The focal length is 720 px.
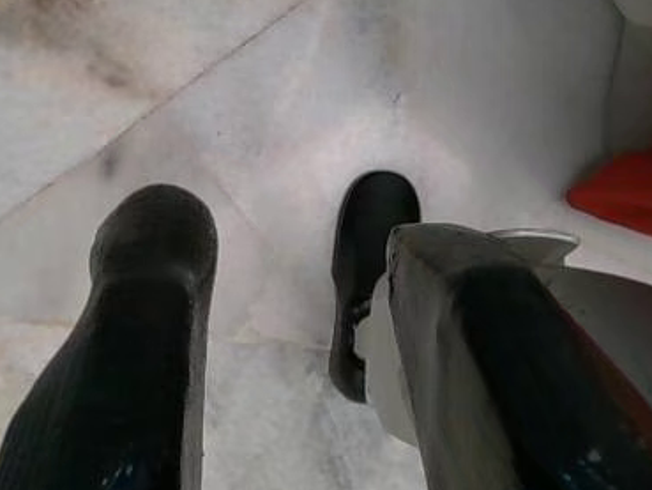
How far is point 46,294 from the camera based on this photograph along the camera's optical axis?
60.4 centimetres

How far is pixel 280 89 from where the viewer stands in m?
0.600

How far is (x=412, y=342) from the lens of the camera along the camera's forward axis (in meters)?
0.095

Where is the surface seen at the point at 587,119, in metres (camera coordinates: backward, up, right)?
(-0.622, 0.106, 0.217)

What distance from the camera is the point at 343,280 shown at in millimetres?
590

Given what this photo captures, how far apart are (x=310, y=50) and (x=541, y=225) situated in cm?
24.6

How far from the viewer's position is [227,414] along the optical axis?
2.049 feet

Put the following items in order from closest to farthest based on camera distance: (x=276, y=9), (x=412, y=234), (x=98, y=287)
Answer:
(x=98, y=287) → (x=412, y=234) → (x=276, y=9)

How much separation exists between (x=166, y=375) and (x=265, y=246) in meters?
0.552

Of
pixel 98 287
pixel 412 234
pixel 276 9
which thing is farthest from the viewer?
pixel 276 9

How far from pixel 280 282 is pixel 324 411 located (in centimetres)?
11.8

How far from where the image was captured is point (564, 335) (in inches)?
2.74

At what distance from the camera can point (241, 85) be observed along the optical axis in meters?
0.597

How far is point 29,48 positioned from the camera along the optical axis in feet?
1.908

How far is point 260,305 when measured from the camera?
61.8cm

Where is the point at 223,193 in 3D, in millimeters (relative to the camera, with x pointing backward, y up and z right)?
(-605, 44, -89)

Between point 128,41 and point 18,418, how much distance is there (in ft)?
1.885

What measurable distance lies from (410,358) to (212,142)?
526 millimetres

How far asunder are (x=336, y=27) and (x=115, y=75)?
19.2 cm

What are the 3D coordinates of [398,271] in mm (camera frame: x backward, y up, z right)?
(-103, -4, 10)

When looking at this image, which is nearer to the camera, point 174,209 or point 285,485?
point 174,209

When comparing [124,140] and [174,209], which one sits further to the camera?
[124,140]

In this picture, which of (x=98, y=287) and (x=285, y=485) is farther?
(x=285, y=485)
